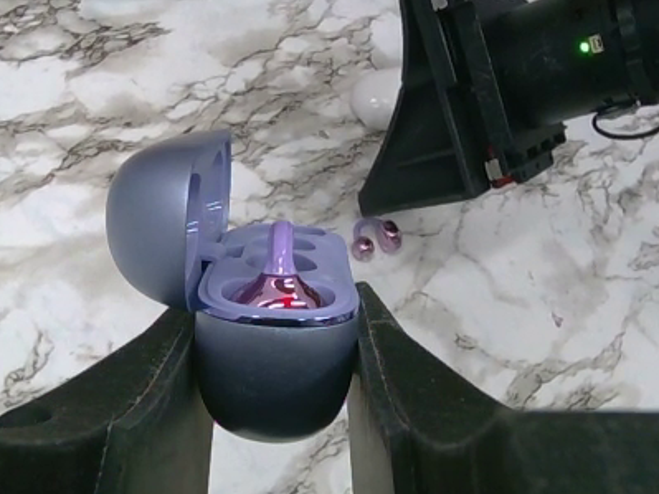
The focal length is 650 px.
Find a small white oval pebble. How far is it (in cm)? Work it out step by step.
Position in the image: (375, 96)
Opposite edges: (368, 127), (380, 70)
Size in pixels = sqrt((380 - 368)**2 + (127 - 70)**2) = 58 px
Real size ~ 3.8 cm
Depth = focal length * real size / size in pixels = 650 * 3.8 / 58 = 42.6 cm
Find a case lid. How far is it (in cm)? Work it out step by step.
Position in the image: (169, 192)
Opposite edges: (168, 139), (168, 306)
Size in pixels = 306 - 139 = 167 px
Real size ~ 3.4 cm
Depth = focal length * real size / size in pixels = 650 * 3.4 / 167 = 13.2 cm
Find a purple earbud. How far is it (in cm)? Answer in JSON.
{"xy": [279, 289], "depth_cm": 11.9}
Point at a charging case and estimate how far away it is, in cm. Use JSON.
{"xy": [271, 369], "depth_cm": 9.4}
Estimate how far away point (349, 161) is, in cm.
40.4
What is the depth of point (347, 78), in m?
0.436
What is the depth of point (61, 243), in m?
0.325
